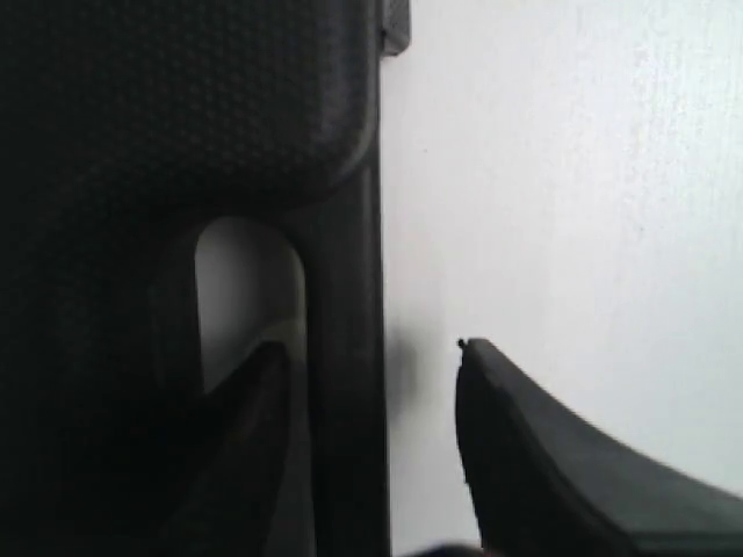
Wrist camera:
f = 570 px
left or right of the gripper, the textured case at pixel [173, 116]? left
